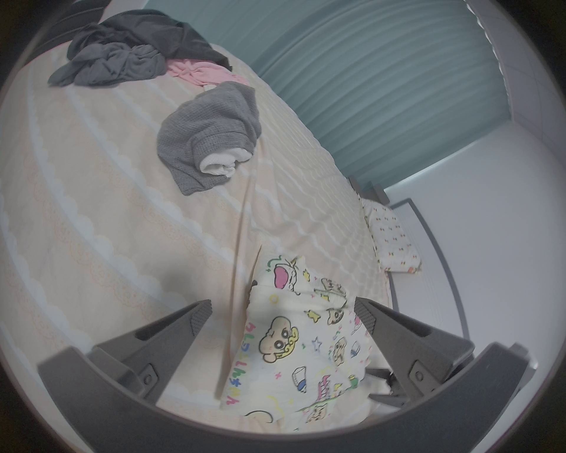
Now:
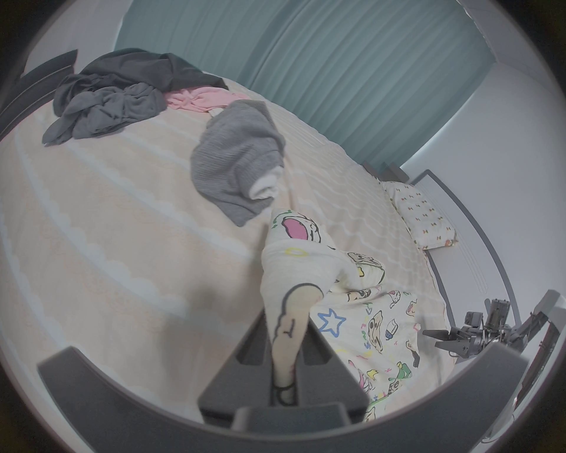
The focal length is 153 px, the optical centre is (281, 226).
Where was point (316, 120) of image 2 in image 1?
[316, 124]
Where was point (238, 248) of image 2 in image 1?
[175, 213]
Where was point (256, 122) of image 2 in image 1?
[227, 103]
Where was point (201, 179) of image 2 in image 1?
[162, 144]
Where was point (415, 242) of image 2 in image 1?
[378, 261]
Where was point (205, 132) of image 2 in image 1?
[184, 103]
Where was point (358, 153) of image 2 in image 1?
[348, 166]
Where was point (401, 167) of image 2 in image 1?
[385, 190]
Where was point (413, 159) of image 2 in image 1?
[398, 185]
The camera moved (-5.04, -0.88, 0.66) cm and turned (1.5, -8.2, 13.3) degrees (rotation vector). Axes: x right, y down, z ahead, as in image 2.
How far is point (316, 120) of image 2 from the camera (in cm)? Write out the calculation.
In image 1: (316, 124)
Lens distortion: too large to triangulate
Depth ~ 117.2 cm
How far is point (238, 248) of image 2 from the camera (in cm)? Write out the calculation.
In image 1: (175, 213)
Lens distortion: too large to triangulate
Depth ~ 16.1 cm
